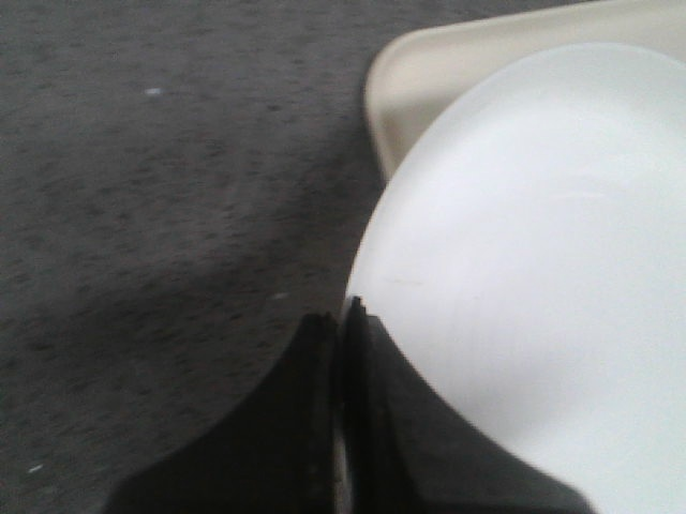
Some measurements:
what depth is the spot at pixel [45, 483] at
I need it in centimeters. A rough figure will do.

18 centimeters

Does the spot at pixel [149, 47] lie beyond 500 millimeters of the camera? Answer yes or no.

no

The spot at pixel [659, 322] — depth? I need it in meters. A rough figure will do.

0.19 meters

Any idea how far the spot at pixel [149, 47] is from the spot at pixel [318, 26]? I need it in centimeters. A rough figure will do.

8 centimeters

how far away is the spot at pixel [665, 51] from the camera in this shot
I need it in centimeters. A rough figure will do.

29 centimeters

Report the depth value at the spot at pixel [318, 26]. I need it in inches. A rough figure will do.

10 inches

